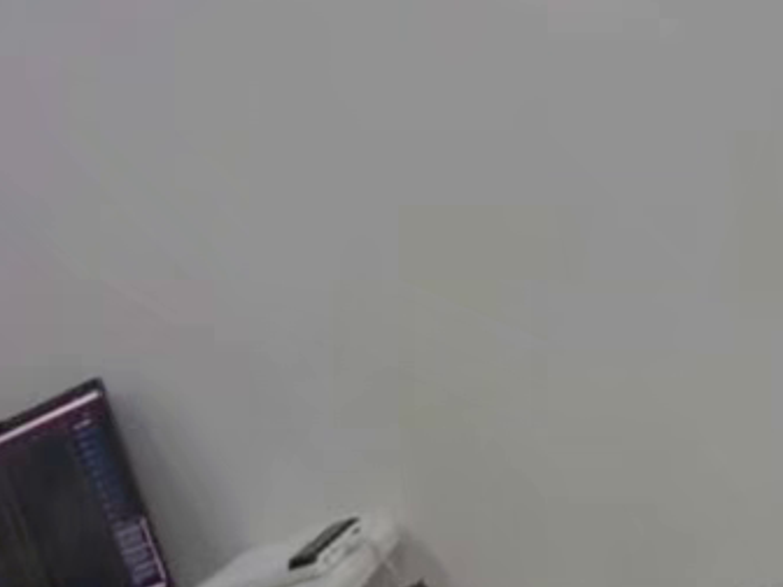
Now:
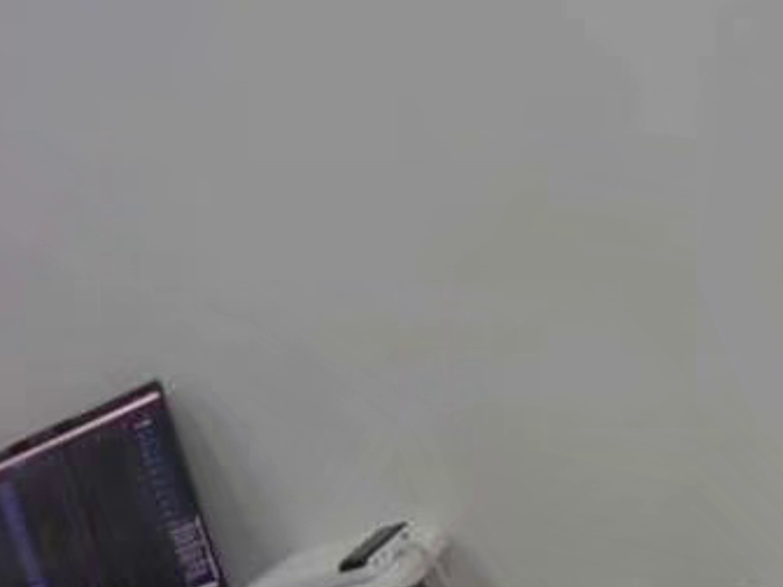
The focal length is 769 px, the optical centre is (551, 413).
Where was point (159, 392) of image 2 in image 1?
[99, 391]
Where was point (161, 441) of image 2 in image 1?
[103, 441]
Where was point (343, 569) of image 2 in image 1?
[292, 567]
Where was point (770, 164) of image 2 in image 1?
[711, 154]
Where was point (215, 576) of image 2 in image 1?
[162, 577]
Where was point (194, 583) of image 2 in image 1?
[141, 585]
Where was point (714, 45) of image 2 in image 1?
[654, 36]
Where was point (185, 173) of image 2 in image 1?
[121, 166]
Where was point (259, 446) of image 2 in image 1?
[205, 444]
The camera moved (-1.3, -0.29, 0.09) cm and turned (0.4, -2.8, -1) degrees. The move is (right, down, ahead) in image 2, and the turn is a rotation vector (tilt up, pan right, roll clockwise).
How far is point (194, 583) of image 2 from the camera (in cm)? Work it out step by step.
Match in image 1: (141, 585)
Lens distortion: small
Without the rotation = (141, 585) rotated by (-0.4, 2.8, 1) degrees = (185, 580)
Disparity in x = 185 - 194 = -9 px, too small to triangulate
Depth by eye ≈ 80.7 cm
